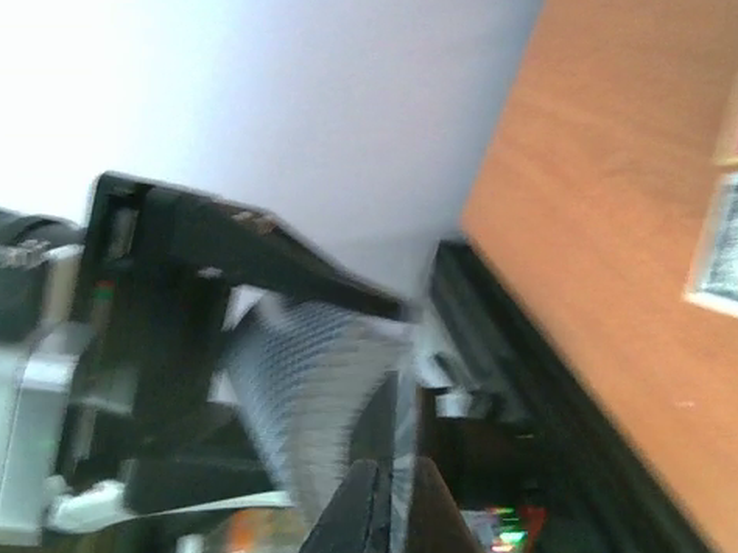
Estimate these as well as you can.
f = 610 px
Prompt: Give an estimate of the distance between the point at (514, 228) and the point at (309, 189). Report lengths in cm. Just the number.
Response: 22.1

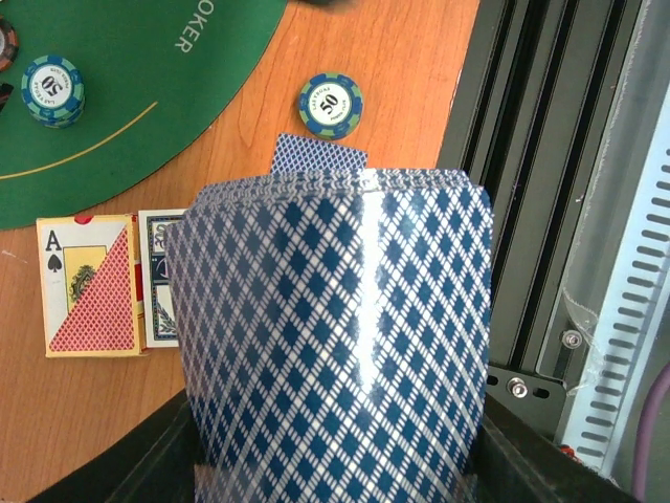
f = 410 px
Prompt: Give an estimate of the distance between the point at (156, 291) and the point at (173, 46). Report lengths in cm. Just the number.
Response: 16.4

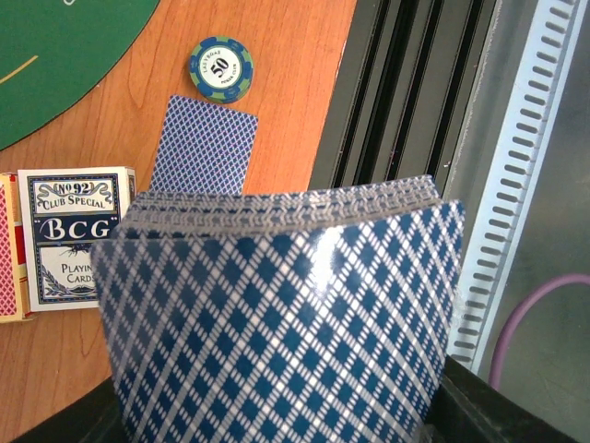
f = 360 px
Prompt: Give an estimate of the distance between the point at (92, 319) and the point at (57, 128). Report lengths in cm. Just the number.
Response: 13.1

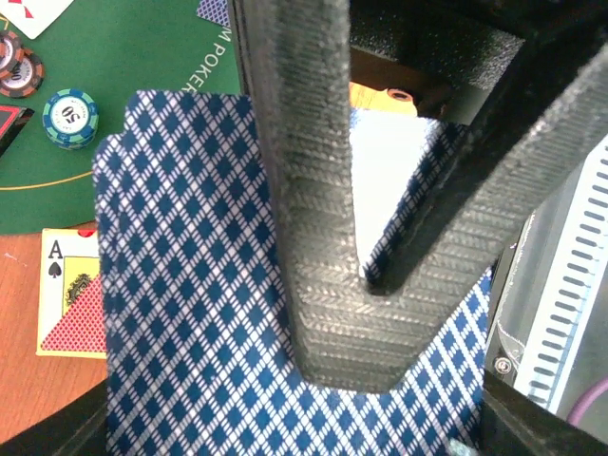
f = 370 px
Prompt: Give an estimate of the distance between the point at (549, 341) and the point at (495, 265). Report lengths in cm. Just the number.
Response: 7.4

